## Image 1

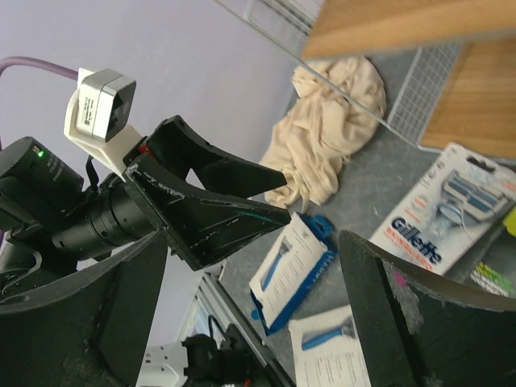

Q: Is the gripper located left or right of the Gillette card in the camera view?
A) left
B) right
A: A)
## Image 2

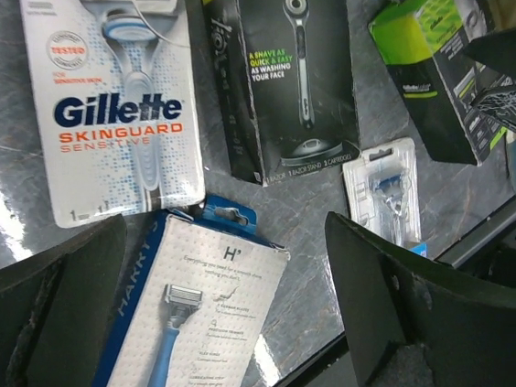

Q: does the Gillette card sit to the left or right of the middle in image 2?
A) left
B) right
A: A)
